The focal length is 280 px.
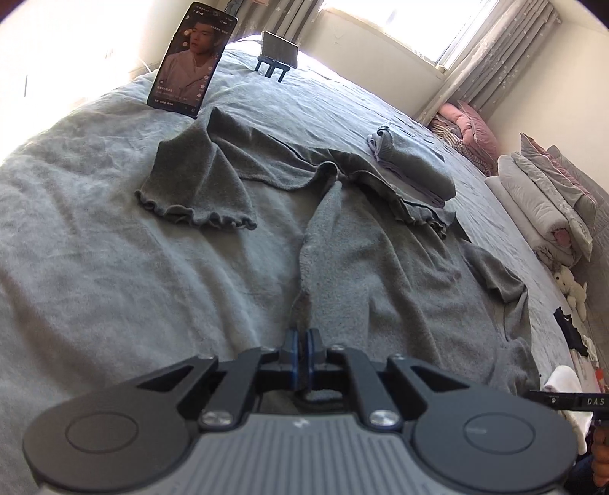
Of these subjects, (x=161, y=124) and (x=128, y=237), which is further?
(x=161, y=124)

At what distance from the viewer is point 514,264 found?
2.067ft

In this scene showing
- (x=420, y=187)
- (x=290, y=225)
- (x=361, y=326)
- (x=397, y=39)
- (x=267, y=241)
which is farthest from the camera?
(x=397, y=39)

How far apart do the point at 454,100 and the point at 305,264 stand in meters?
2.772

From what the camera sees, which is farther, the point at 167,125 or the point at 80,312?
the point at 167,125

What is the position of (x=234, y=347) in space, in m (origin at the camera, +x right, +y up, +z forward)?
(-0.037, -0.045, 0.153)

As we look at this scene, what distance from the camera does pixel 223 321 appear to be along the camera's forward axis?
16.0cm

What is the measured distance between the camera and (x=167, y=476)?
39 mm

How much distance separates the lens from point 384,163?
1.664 feet

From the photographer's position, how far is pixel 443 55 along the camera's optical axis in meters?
1.895

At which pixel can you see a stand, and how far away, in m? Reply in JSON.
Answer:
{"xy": [275, 63], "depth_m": 0.593}

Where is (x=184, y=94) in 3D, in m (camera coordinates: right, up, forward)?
(-0.152, 0.229, 0.303)

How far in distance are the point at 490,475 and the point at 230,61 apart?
0.781m

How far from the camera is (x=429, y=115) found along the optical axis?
6.974ft

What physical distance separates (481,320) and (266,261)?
0.315m

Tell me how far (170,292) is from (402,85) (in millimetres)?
2759

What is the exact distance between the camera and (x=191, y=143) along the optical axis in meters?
0.197

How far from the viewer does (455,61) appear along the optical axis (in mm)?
1822

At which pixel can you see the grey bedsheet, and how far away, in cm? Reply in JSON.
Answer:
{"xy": [95, 248], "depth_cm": 13.6}

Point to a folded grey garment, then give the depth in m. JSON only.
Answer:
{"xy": [415, 171], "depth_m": 0.504}
